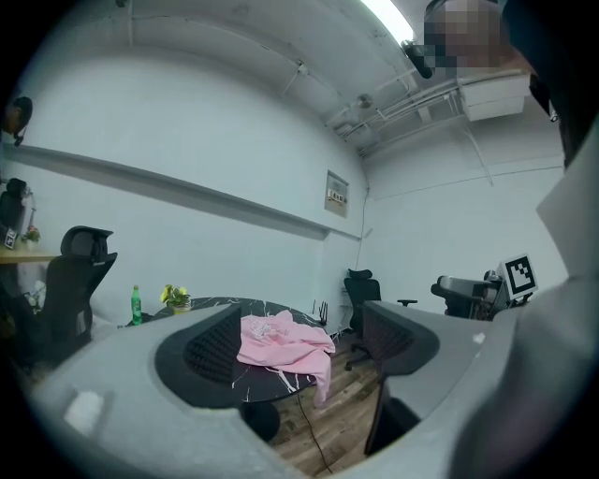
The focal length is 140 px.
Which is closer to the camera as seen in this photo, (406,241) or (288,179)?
(288,179)

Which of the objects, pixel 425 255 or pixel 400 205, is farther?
pixel 400 205

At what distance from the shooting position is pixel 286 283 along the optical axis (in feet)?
4.81

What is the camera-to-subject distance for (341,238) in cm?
185.9

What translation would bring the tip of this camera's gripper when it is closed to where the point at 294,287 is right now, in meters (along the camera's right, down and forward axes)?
(-0.090, 0.530, 1.407)

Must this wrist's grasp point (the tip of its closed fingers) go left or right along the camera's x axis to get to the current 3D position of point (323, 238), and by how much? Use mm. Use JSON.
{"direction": "right", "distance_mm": 272}

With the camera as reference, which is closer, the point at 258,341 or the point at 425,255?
the point at 258,341

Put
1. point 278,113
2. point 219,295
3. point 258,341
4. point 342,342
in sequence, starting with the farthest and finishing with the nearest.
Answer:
point 342,342 → point 278,113 → point 219,295 → point 258,341

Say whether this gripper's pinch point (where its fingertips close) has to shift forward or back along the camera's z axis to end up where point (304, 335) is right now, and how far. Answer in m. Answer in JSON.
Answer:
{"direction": "forward", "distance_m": 0.372}

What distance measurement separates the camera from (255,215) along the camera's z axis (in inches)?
51.68

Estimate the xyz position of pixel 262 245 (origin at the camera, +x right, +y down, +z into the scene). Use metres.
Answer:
(-0.379, 0.099, 1.339)

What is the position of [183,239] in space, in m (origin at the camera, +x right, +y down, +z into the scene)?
(-0.942, 0.029, 0.942)

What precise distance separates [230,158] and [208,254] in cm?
83.1

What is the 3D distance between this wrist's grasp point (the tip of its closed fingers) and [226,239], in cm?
122.9

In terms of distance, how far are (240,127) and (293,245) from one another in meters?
1.32

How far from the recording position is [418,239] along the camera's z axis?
57.02 inches

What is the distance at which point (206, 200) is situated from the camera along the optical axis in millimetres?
1063

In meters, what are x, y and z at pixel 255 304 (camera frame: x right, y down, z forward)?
(-0.313, 0.465, 0.868)

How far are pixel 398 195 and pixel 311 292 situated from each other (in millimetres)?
1812

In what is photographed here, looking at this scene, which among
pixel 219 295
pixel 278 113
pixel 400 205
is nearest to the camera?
pixel 219 295

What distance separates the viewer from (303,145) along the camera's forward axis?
152.4cm

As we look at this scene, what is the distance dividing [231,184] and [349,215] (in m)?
1.54

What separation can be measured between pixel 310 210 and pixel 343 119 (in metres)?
1.56

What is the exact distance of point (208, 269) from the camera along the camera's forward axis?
1035 millimetres

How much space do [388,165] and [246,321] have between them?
265.2cm

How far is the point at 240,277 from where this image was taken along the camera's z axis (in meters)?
1.19

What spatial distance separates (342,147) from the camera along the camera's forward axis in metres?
1.99
